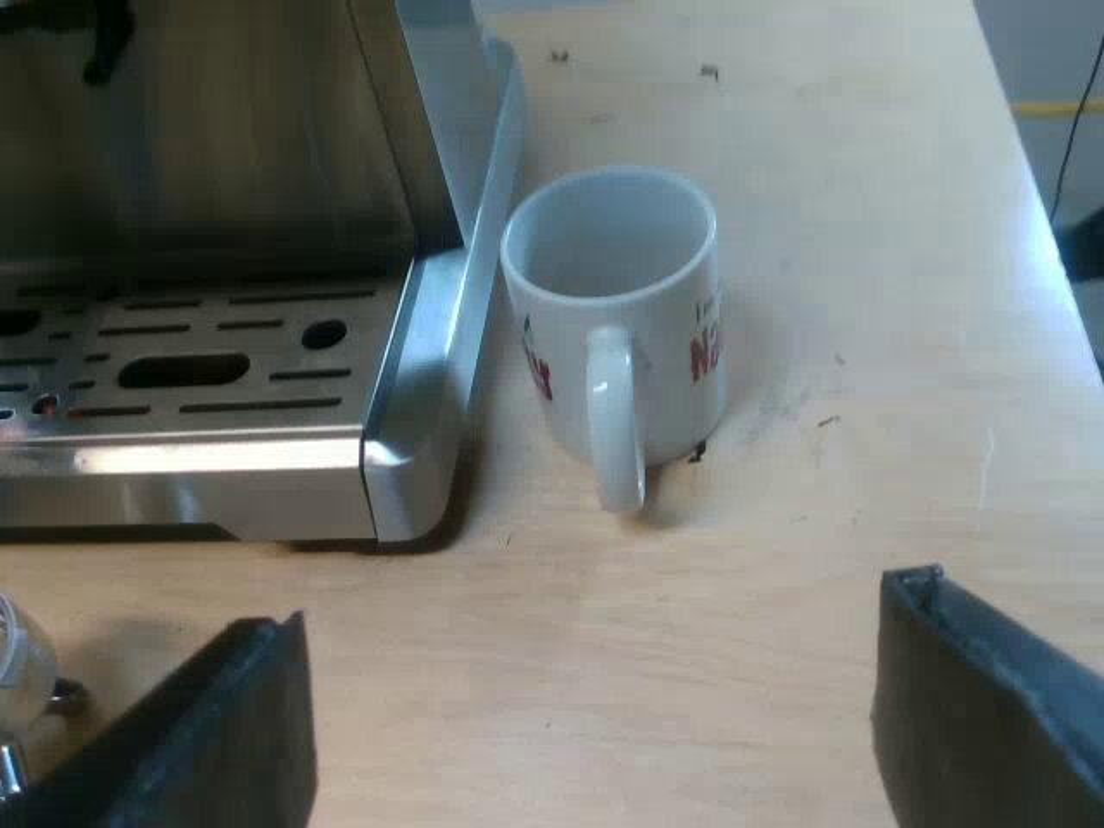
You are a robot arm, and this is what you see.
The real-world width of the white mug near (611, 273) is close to 75 millimetres.
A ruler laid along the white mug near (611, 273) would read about 138 millimetres.
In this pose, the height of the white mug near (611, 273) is 94 millimetres.
